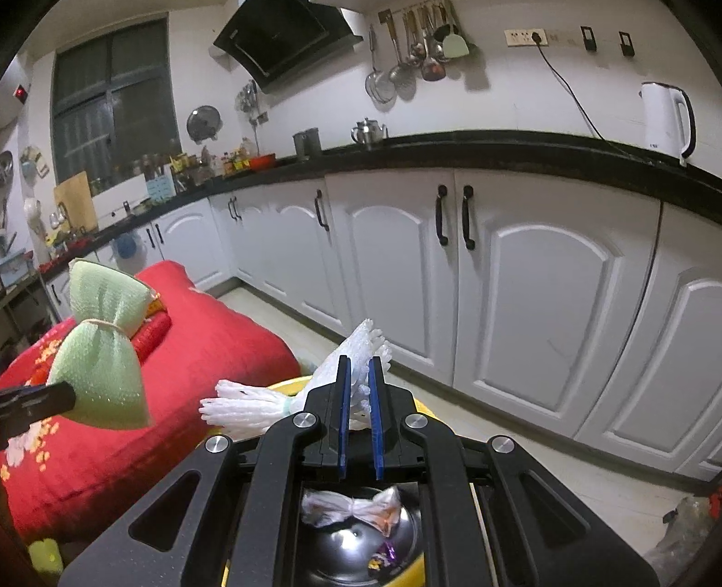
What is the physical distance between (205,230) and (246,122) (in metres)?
1.023

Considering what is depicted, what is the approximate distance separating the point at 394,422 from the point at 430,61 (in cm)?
122.7

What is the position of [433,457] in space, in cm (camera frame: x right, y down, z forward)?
(1.9, 4.3, 6.3)

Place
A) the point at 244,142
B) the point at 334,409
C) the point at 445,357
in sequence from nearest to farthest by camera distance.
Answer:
1. the point at 334,409
2. the point at 445,357
3. the point at 244,142

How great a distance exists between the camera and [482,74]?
2.354 feet

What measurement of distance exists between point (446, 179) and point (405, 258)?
0.231 meters

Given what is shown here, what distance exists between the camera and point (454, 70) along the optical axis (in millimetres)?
776

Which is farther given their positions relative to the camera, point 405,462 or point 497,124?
point 497,124

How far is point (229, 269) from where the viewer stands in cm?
177.9

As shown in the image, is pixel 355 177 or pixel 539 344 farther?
pixel 355 177

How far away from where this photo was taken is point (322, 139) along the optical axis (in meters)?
1.416

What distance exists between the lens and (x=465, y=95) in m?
0.812

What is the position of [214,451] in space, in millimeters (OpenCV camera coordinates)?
(-39, 42, 60)

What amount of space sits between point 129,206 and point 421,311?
7.236 feet

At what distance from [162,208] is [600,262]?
1959mm

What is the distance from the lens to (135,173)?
152.2 centimetres

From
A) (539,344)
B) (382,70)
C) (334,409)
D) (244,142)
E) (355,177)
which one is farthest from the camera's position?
(244,142)

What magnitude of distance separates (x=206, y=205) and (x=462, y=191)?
5.370ft

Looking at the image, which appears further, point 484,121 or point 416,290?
point 484,121

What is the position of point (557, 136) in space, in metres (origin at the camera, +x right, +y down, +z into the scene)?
(0.645, -0.516, 0.650)

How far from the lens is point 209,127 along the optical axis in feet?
5.825

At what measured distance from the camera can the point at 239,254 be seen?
1.558 meters

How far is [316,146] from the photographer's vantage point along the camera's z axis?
1.226 m
